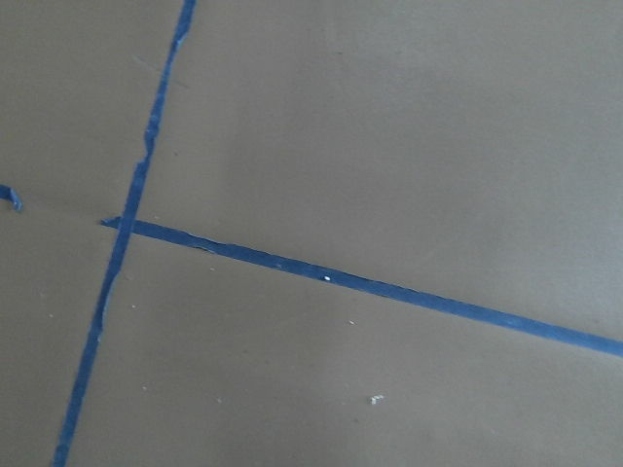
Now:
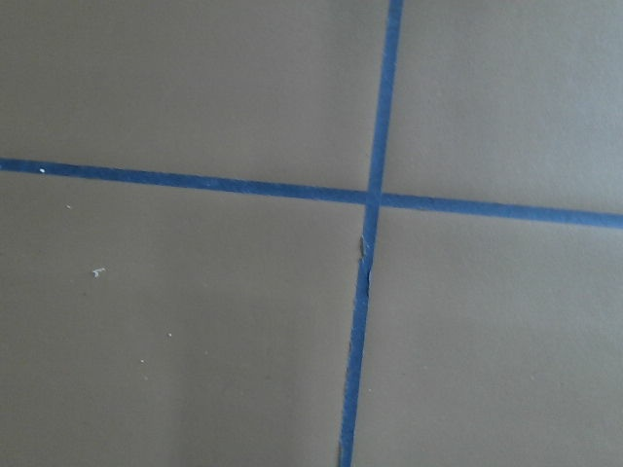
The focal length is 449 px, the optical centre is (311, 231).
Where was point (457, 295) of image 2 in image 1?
out of view
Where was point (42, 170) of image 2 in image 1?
[326, 278]
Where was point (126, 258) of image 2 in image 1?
[408, 388]
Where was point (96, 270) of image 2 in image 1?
[374, 397]
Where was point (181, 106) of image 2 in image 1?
[491, 233]
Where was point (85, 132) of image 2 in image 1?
[380, 244]
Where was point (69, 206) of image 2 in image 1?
[352, 322]
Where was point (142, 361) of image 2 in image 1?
out of view
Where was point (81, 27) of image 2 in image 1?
[391, 130]
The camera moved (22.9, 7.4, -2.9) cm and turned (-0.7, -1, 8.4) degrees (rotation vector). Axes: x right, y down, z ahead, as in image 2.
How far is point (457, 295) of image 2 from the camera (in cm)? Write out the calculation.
Same point in image 1: out of view, so can't triangulate
Depth ~ 32.8 cm
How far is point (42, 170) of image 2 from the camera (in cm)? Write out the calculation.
Same point in image 1: (326, 278)
Lens distortion: small
With the camera's turn undone = (326, 278) rotated by (0.7, 1, -8.4) degrees = (340, 269)
Disparity in x = 340 - 42 = 298 px
Pixels from centre = 340 - 311 = 29 px
Depth = (focal length * move right - pixels from centre * move ahead) / disparity = (449 * 22.9 - 29 * (-2.9)) / 298 = (10282.1 - (-84.1)) / 298 = 10366.2 / 298 = 34.8 cm
